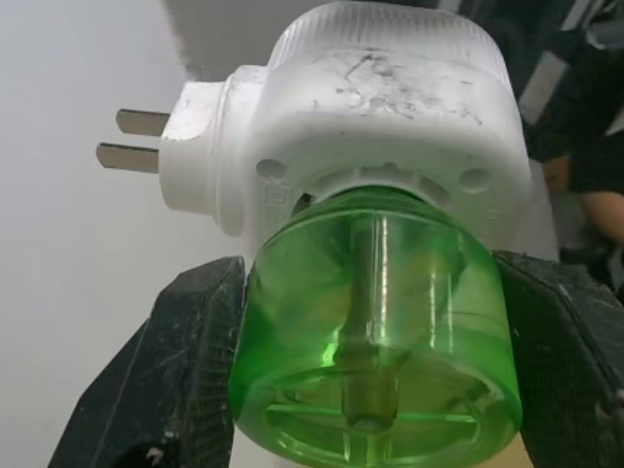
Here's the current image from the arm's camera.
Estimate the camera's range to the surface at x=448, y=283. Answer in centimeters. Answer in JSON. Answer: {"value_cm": 7.7}
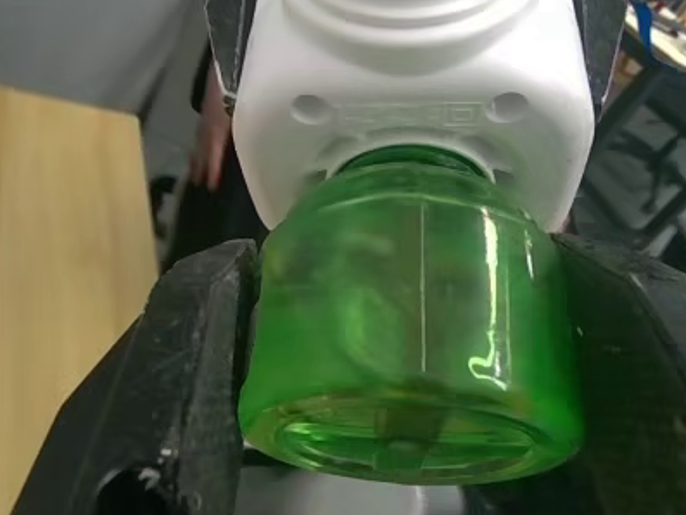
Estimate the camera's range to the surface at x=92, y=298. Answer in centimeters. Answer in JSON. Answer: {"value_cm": 42.7}
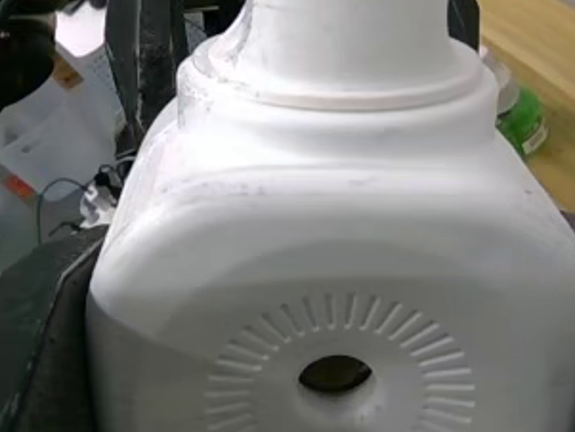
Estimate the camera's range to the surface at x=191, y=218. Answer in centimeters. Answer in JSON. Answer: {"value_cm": 7.2}
